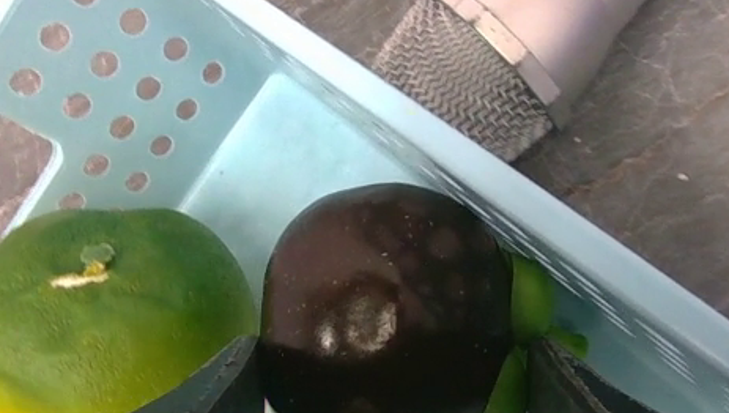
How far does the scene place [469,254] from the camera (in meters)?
0.133

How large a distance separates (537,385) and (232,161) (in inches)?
5.75

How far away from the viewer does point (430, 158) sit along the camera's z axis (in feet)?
0.352

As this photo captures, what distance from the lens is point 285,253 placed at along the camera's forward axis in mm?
140

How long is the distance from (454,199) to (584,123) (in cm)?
6.1

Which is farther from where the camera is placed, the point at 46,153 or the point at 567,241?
the point at 46,153

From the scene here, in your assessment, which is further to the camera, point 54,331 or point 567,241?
point 54,331

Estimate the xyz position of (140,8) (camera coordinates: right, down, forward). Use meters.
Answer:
(-0.062, -0.054, 0.199)

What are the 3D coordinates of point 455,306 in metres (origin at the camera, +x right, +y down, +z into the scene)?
(0.018, 0.019, 0.128)

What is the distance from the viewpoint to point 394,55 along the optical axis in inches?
6.71

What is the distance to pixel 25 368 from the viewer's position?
0.159 metres

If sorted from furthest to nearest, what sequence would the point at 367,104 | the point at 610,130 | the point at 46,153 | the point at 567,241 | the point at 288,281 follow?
the point at 46,153
the point at 610,130
the point at 288,281
the point at 367,104
the point at 567,241

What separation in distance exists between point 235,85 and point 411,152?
12.0cm

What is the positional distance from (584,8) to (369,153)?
80mm

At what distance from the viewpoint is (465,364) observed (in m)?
0.127

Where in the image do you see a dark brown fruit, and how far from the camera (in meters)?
(388, 312), 0.125 meters

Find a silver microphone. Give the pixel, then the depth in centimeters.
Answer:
(562, 7), 15.2 centimeters

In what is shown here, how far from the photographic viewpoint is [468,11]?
15.4 centimetres

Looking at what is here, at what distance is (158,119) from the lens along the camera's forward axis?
0.728 feet
